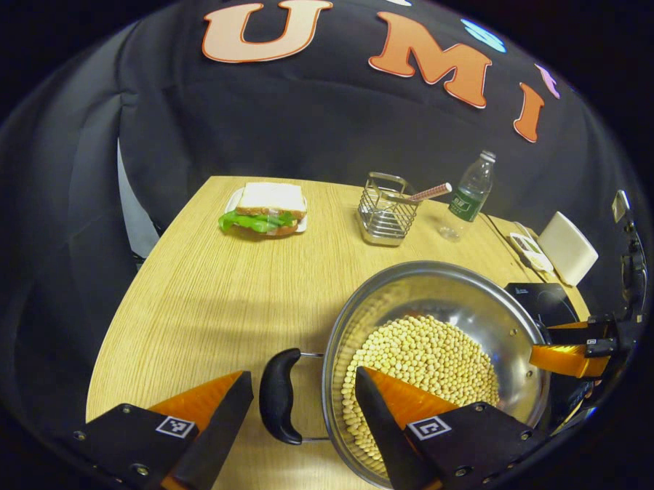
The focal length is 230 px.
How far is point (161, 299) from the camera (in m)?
0.234
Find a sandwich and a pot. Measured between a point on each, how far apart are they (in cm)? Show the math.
Sandwich: at (269, 211), depth ~ 31.8 cm
Pot: at (437, 289), depth ~ 23.1 cm
Offset across the image ~ 23.4 cm
Depth offset = 31.8 - 23.1 = 8.7 cm
Total distance = sqrt(offset across the image**2 + depth offset**2) = sqrt(23.4**2 + 8.7**2) = 25.0 cm
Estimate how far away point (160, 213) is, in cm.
56.6
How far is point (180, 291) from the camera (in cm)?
24.7
